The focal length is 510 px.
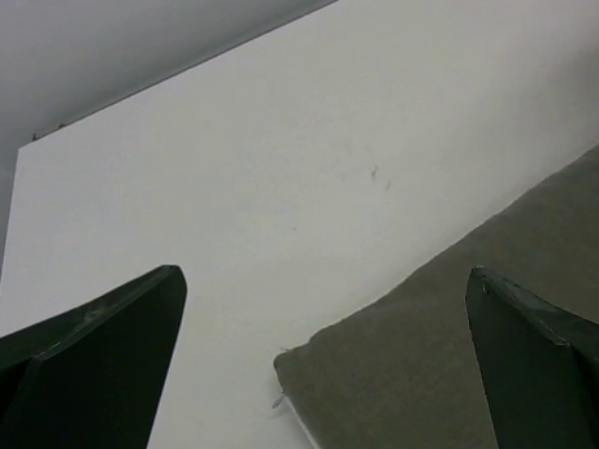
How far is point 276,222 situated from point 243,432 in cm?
15.0

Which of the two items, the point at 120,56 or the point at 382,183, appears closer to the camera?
the point at 382,183

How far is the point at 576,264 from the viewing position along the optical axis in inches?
10.09

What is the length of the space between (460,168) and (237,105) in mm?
222

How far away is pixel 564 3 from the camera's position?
14.84 inches

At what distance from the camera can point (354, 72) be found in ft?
1.422

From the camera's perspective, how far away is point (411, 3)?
447 millimetres

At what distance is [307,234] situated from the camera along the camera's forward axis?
0.372m

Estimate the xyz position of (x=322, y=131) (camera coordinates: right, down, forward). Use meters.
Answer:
(0.019, -0.076, 0.415)

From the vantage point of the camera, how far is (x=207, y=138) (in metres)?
0.466

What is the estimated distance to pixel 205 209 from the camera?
42.4cm

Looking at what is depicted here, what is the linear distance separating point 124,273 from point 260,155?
147 mm

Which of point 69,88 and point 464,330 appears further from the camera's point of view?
point 69,88

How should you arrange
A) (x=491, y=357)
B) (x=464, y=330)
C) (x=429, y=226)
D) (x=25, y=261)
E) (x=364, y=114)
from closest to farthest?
(x=491, y=357)
(x=464, y=330)
(x=429, y=226)
(x=364, y=114)
(x=25, y=261)

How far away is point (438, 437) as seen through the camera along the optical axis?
0.256 meters

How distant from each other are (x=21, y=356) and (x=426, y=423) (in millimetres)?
224

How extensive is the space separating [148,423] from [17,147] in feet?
1.950

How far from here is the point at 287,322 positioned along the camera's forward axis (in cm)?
34.4

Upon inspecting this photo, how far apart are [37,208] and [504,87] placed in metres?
0.444

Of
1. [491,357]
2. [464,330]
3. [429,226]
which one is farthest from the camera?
[429,226]

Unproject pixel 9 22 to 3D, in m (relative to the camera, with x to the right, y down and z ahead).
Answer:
(-0.279, -0.195, 0.509)

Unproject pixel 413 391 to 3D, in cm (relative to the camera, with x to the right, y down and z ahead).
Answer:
(6.2, 9.1, 27.3)

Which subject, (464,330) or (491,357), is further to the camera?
(464,330)
